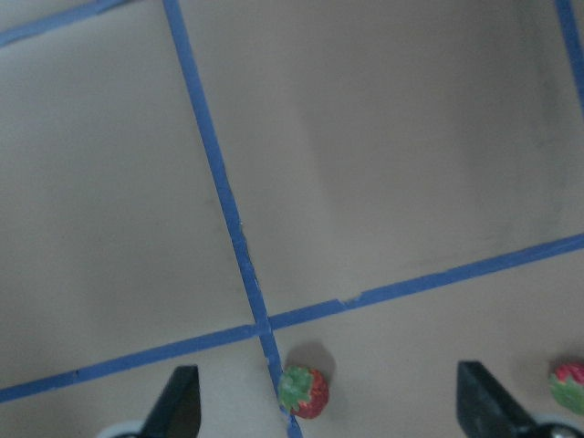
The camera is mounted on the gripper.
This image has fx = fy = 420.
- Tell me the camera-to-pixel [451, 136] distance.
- I'd estimate 0.275 meters.
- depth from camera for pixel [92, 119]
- Maybe 0.285 meters.
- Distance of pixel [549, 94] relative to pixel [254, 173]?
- Estimated: 0.197 meters.
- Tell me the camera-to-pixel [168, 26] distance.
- It's roughly 0.279 meters from the lens.
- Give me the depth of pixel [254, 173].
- Looks like 0.283 meters.
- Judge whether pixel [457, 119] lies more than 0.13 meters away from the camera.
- Yes.
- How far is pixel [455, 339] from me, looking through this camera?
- The depth is 0.284 meters.
